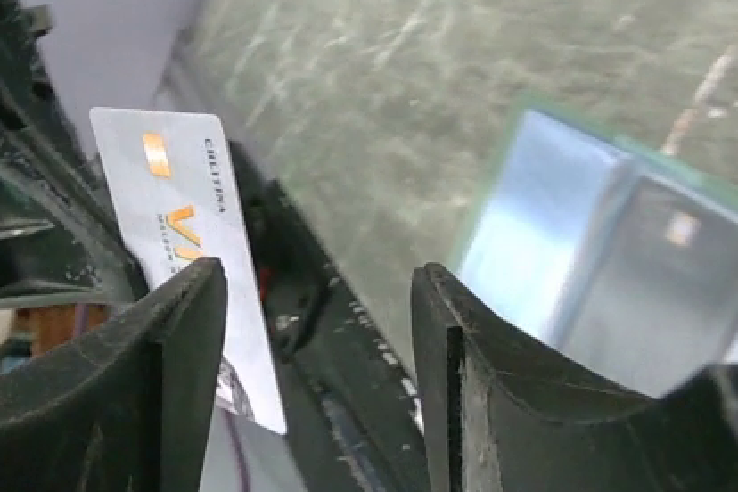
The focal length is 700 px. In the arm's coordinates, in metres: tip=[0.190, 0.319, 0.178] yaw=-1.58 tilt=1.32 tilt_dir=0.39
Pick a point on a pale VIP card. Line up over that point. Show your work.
Pale VIP card: pixel (166, 163)
Going straight down, the gripper lands at: (717, 298)
Offset right in the picture ~ -0.034 m
Offset up in the picture ~ 0.028 m
Picture right, in the arm's axes = (cos(yaw), sin(yaw)) = (cos(-1.58), sin(-1.58)) = (-0.009, -1.000)
Picture up, in the arm's axes = (-sin(yaw), cos(yaw)) = (1.000, -0.009)
Move = offset right * picture right + offset up * picture up = -0.034 * (-0.009, -1.000) + 0.028 * (1.000, -0.009) = (0.028, 0.034) m
Goal = tip + move = (0.190, 0.319) + (0.028, 0.034) = (0.218, 0.353) m
Distance to move = sqrt(0.028**2 + 0.034**2) = 0.044 m
Lined up to begin with (within 0.02 m)? 0.044 >= 0.02, so no
